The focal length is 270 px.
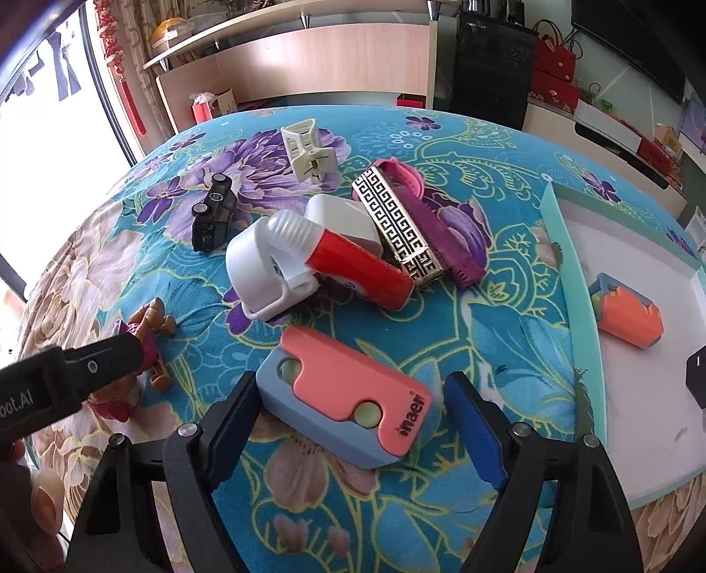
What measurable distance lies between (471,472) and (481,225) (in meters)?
0.159

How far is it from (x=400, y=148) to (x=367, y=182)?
11.6 cm

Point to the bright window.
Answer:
(40, 146)

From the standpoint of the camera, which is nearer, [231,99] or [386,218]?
[386,218]

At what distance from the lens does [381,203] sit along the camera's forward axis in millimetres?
148

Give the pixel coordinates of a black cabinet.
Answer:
[490,75]

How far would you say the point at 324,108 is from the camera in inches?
12.62

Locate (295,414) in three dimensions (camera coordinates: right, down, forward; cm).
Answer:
(-2.1, 4.2, 9.4)

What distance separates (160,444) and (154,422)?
0.065 metres

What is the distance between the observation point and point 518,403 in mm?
104

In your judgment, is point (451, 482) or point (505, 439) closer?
point (505, 439)

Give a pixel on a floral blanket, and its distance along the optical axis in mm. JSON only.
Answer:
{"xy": [508, 326], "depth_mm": 128}

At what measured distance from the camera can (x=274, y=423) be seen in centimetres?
10.9

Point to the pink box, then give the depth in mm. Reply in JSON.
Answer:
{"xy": [349, 397], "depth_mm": 94}

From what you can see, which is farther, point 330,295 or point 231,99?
point 231,99

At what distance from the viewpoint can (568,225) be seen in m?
0.167

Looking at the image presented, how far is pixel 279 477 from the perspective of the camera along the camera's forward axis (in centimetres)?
9.5

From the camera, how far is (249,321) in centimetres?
13.7

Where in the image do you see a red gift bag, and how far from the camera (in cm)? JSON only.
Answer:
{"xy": [204, 110], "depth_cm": 89.3}

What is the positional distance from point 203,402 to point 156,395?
3.5cm

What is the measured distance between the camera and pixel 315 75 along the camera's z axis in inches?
39.30

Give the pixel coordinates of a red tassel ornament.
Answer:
(116, 53)

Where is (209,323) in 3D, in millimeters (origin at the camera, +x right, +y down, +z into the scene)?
(-80, 11, 138)
